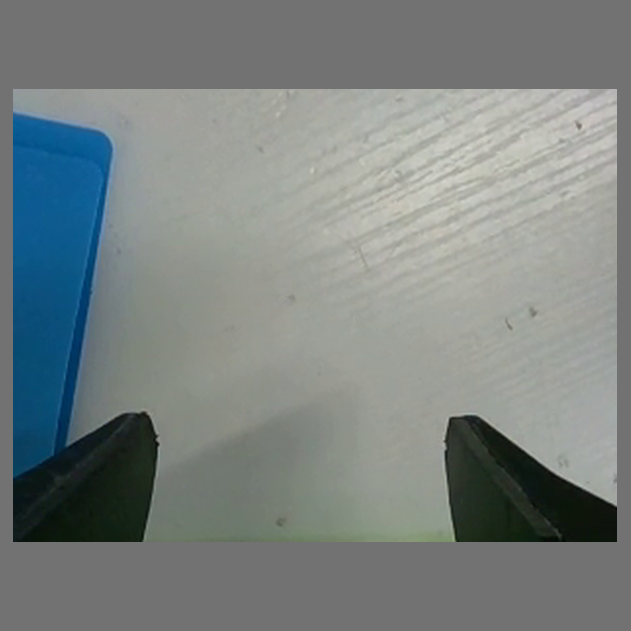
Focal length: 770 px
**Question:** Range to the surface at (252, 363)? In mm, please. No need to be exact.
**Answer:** Approx. 211 millimetres.

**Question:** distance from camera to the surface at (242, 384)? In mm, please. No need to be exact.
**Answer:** Approx. 211 millimetres.

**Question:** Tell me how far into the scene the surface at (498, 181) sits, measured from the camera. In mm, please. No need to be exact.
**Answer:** Approx. 213 millimetres.

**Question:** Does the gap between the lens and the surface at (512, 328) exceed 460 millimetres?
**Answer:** No.

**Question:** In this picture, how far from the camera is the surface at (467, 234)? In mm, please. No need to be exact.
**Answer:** Approx. 214 millimetres.

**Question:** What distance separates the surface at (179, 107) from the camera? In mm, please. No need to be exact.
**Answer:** Approx. 205 millimetres.

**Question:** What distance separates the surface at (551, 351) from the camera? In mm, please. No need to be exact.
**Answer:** Approx. 218 millimetres.

